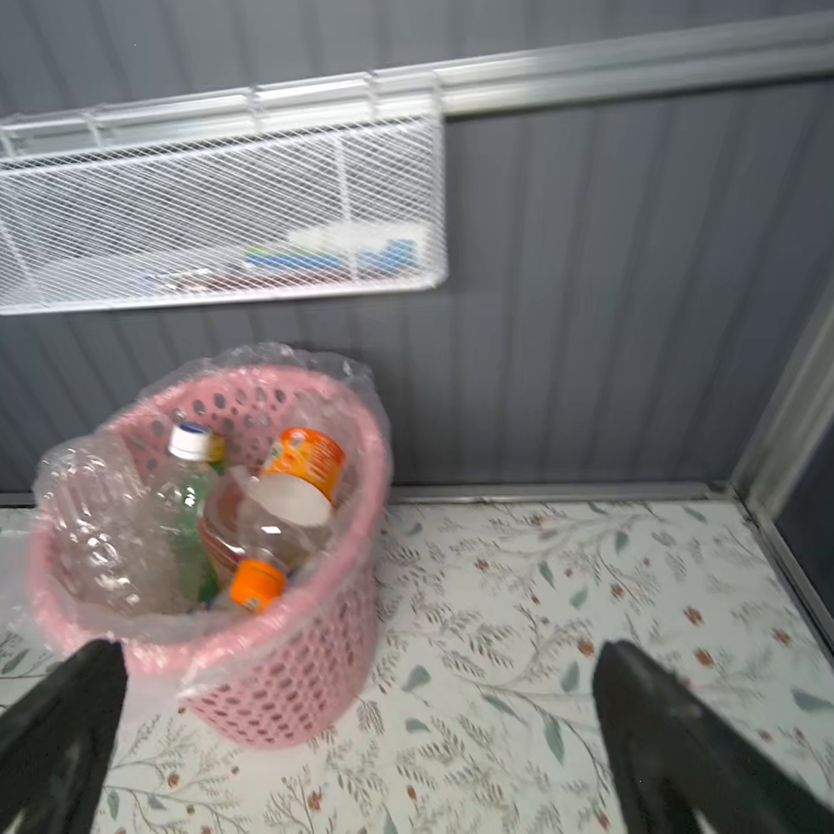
Cam-frame gripper up/down to face the round pink perforated plastic bin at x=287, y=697: Down.
the round pink perforated plastic bin left-right relation to gripper: Left.
jaw tip to the bottle at x=186, y=477 distance: 0.36 metres.
